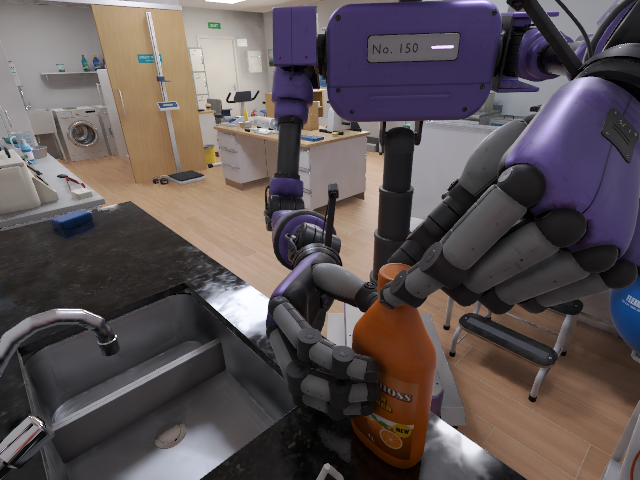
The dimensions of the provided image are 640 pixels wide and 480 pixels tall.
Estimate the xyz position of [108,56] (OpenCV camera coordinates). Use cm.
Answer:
(-253.1, -219.6, 435.0)

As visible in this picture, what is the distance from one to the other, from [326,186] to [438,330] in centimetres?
202.2

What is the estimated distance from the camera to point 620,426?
1.55 metres

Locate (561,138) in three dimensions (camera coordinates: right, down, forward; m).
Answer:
(0.168, -0.070, 0.252)

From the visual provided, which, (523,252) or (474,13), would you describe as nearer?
(523,252)

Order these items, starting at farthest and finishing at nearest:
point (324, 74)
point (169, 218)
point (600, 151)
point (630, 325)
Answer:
1. point (169, 218)
2. point (630, 325)
3. point (324, 74)
4. point (600, 151)

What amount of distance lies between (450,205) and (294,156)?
837mm

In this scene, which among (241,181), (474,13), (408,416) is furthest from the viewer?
(241,181)

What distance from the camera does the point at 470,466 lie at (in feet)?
1.44

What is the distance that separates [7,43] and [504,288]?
8099mm

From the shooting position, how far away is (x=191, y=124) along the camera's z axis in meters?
5.26

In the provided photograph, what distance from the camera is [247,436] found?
658 millimetres

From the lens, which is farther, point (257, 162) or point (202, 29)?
point (202, 29)

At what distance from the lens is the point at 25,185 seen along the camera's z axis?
1.60 meters

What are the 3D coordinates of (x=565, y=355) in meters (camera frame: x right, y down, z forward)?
(1.297, 0.610, 1.920)

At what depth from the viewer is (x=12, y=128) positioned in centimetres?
399.9

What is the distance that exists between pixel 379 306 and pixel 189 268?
0.64m

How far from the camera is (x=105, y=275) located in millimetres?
874

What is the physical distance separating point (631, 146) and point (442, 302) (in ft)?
7.27

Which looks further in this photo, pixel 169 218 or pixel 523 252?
pixel 169 218

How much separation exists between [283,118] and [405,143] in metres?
0.42

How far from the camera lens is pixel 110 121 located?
6.01 metres

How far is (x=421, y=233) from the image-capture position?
0.38 m
